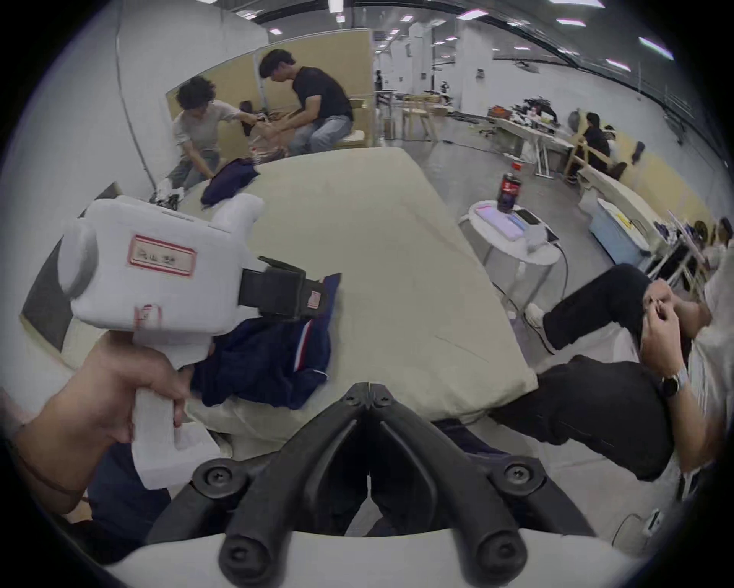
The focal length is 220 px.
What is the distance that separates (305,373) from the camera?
11.43 inches

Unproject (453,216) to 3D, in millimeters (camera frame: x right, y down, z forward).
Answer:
(590, -533, 1350)

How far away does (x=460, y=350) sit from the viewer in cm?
30.8

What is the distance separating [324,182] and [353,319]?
557 mm

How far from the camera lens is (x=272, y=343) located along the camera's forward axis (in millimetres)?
303

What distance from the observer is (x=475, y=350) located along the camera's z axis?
30.5cm

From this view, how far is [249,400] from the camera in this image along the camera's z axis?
0.274 meters

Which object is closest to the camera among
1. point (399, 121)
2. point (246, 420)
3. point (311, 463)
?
point (311, 463)

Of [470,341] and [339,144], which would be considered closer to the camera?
[470,341]

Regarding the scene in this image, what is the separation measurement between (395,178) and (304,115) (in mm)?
998

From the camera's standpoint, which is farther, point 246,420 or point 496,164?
point 496,164

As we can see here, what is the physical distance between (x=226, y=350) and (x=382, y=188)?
0.606 m

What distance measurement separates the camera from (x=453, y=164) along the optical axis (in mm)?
2001

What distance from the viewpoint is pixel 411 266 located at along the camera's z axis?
0.417 metres

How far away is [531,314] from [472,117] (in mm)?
7247

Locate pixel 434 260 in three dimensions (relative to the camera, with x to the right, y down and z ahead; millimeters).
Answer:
(137, -69, 426)

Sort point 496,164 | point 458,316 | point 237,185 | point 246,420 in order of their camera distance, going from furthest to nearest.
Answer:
1. point 496,164
2. point 237,185
3. point 458,316
4. point 246,420

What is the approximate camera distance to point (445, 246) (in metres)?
0.449

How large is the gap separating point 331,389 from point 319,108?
160.4cm

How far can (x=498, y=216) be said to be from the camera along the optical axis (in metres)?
0.536

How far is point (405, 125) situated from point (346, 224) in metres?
3.366

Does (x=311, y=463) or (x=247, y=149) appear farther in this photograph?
(x=247, y=149)

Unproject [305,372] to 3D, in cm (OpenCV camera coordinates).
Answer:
(-8.8, 11.2, 29.2)
